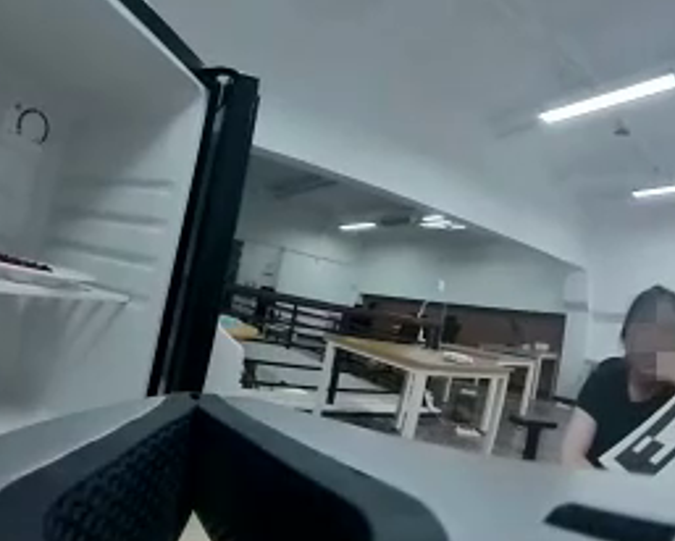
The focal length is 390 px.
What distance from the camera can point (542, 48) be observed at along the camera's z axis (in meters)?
3.51

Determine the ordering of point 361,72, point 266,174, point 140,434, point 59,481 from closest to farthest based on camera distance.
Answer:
point 59,481 < point 140,434 < point 361,72 < point 266,174

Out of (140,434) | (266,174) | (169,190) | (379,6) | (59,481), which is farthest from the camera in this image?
(266,174)

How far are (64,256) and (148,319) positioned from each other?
145 mm

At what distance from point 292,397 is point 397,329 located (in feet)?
4.73

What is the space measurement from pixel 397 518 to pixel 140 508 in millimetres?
57

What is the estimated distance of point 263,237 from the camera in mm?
4409

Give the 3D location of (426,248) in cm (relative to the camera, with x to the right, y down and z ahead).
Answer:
(111.9, -26.7, 522.8)

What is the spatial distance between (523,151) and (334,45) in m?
2.85

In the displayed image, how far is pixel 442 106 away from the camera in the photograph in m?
4.13

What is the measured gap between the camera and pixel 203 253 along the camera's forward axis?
1.259 feet

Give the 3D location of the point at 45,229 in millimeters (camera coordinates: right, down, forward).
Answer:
(-348, -42, 393)

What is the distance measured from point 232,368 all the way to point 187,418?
35.8 cm

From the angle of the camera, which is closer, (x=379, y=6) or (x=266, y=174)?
(x=379, y=6)

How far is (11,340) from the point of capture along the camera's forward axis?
1.242 ft

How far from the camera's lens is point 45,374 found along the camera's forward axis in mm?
372

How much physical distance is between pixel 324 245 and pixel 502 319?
2.74 meters

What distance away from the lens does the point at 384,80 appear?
3.66 meters

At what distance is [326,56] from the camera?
3.28m

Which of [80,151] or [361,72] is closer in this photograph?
[80,151]

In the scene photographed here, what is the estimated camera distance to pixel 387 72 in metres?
3.63

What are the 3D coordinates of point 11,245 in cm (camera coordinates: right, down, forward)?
(-37.1, -1.8, 35.7)

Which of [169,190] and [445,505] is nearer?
[445,505]
